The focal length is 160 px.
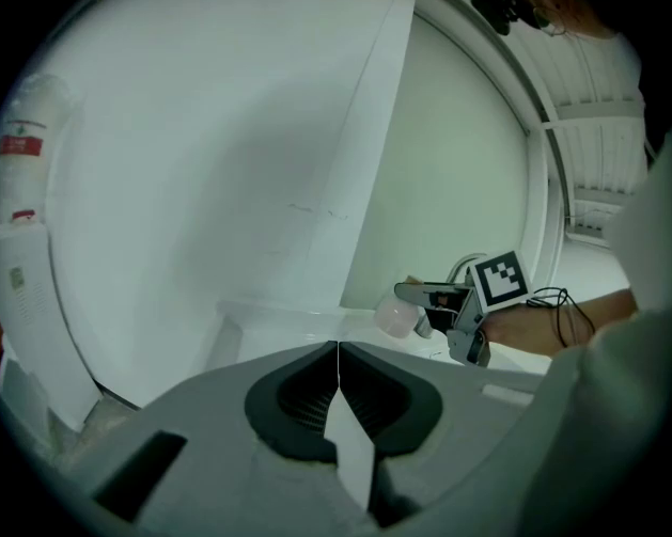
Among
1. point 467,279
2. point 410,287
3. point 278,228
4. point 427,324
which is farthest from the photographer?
point 427,324

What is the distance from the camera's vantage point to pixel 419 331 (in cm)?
39.9

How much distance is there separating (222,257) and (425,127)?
0.79 metres

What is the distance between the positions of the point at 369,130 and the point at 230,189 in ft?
0.97

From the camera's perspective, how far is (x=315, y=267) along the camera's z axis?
32.1 cm

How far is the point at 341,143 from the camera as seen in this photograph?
0.26 metres

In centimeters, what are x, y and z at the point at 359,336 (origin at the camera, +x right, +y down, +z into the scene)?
(4.9, 14.5, 32.5)

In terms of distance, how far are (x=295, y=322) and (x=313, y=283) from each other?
8.8cm

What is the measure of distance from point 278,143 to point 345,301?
1.544 feet

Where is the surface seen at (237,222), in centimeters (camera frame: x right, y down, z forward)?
(-17.9, -8.3, 26.1)

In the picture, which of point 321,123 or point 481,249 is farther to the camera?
point 481,249

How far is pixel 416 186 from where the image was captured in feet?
1.64

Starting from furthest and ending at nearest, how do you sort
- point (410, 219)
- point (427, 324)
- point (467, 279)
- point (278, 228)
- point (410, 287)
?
point (410, 219) > point (427, 324) > point (278, 228) > point (410, 287) > point (467, 279)

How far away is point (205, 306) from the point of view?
11.13 inches

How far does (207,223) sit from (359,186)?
0.980 feet

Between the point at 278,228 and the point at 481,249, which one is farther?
the point at 481,249

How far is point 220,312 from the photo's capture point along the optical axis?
0.874 ft

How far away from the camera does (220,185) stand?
0.767 ft

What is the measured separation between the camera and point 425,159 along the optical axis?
1.587 ft

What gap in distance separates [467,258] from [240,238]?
50.5cm

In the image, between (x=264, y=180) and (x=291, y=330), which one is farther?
(x=291, y=330)

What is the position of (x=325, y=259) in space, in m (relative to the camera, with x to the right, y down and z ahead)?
(-0.021, -0.017, 0.321)

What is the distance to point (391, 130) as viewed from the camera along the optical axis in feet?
1.40
